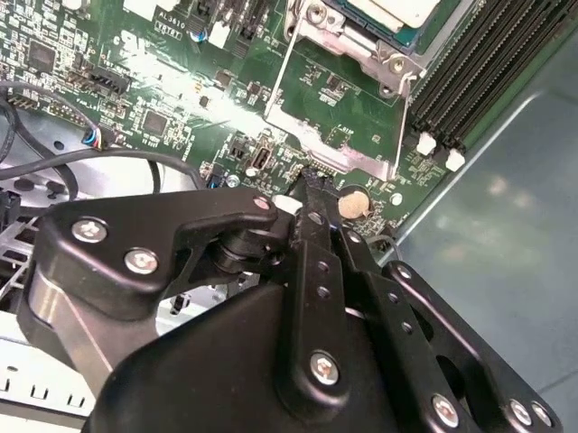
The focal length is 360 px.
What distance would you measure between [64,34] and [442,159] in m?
0.196

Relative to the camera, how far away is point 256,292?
83 millimetres

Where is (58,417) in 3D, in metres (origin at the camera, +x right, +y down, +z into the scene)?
(-0.131, 0.116, 0.202)

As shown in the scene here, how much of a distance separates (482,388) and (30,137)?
0.230 metres

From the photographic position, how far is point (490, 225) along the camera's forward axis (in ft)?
0.573

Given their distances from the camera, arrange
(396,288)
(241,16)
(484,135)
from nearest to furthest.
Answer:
1. (396,288)
2. (241,16)
3. (484,135)

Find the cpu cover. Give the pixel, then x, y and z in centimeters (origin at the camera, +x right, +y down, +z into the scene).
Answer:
(339, 149), at (2.9, -3.7, 20.3)

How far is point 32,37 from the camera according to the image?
166mm

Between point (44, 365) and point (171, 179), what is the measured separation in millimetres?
120

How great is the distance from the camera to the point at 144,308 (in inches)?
2.68

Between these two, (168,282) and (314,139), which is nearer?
(168,282)

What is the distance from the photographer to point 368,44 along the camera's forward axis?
167 mm

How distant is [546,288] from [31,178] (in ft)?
0.932

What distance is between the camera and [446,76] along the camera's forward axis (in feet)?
0.587

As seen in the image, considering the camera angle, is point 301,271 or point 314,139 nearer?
point 301,271

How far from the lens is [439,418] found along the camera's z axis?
0.206ft

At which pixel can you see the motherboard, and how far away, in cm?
(181, 108), 18.8 cm

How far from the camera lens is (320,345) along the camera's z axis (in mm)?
67

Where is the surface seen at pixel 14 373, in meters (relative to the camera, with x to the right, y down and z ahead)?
(-0.139, 0.081, 0.181)
